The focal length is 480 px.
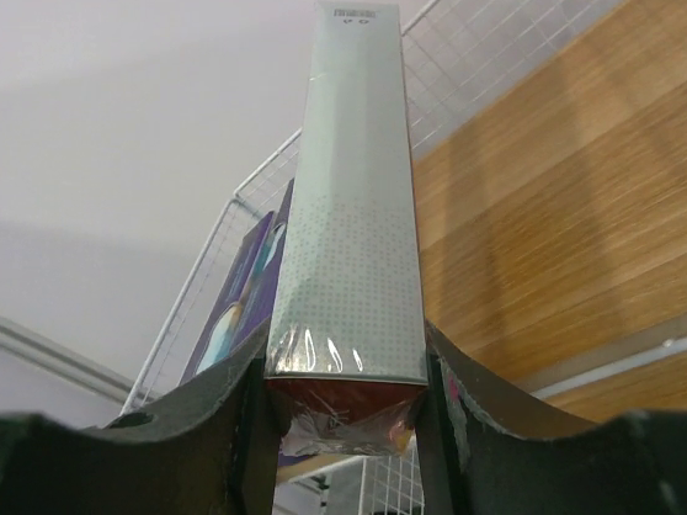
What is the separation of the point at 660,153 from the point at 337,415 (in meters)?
0.146

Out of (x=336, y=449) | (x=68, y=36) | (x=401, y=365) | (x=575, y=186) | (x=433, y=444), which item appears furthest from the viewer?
(x=68, y=36)

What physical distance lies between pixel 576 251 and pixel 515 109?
12.1 centimetres

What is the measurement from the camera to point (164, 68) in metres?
0.375

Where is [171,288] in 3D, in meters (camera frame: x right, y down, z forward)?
(-0.202, 0.037, 0.569)

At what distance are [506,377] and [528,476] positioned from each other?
125mm

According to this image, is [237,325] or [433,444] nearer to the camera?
[433,444]

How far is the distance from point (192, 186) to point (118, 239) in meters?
0.131

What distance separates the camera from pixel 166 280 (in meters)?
0.559

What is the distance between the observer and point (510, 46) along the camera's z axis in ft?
0.915

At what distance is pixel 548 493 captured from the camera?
0.041 m

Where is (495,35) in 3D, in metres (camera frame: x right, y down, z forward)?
(0.090, -0.131, 0.280)

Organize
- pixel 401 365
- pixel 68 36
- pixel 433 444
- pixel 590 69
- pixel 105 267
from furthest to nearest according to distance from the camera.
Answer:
pixel 105 267 → pixel 68 36 → pixel 590 69 → pixel 401 365 → pixel 433 444

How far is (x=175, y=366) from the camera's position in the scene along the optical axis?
68.3 cm

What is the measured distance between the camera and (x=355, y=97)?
0.493 ft

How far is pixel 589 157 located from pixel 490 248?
54 millimetres

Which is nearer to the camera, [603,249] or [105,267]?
[603,249]

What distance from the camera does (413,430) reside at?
11.3cm

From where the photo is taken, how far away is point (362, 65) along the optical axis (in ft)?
0.521

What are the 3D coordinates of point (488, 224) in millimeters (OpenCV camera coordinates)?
(66, -15, 218)

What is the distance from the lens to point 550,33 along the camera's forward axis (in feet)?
0.876
